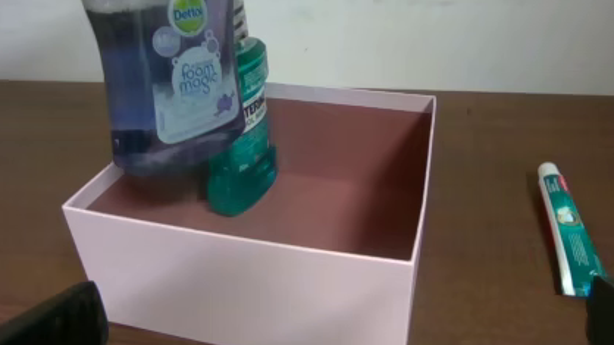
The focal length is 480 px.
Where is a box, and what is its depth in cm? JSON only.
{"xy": [281, 282], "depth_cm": 24.0}
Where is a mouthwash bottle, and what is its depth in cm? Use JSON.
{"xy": [241, 178], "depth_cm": 38.4}
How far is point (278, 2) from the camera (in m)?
0.591
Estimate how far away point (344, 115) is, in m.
0.402
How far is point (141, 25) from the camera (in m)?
0.230
